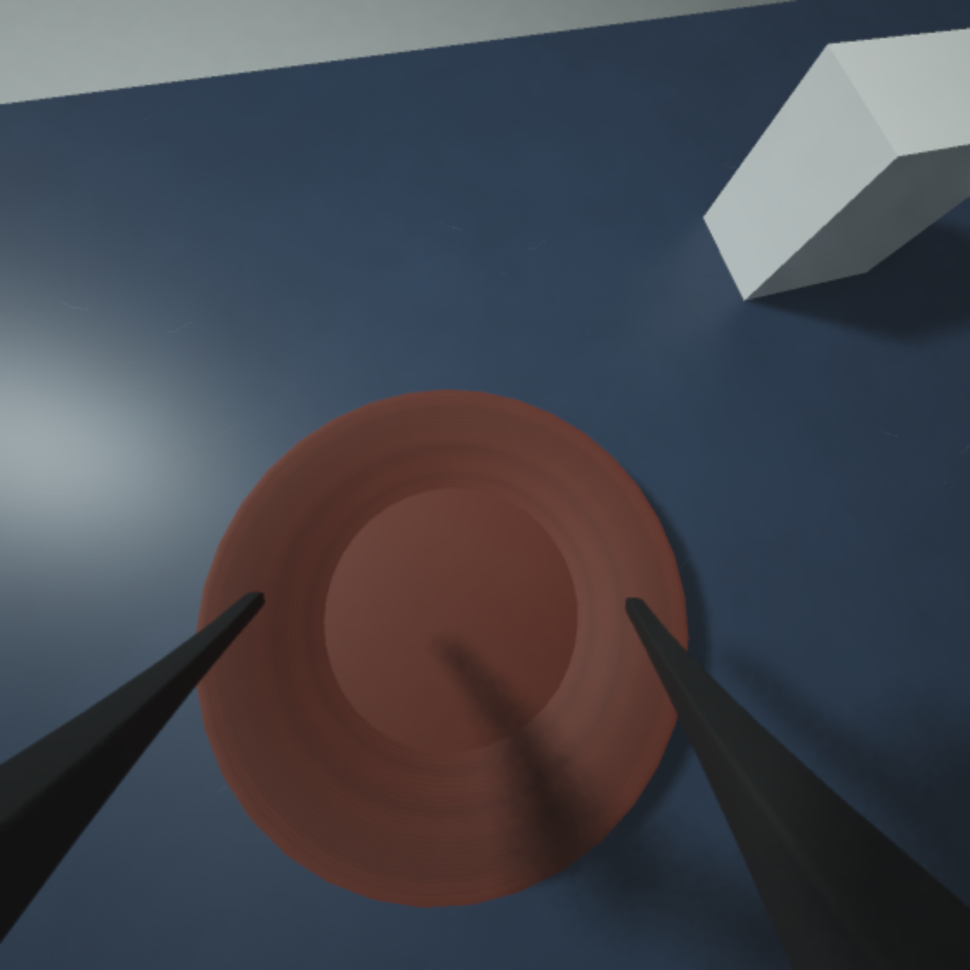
- forward distance from the fingertips along the gripper's axis to the block: 10.7 centimeters
- gripper tip distance to the plate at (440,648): 6.7 centimeters
- fingertip plane to the spot at (279,85): 20.0 centimeters
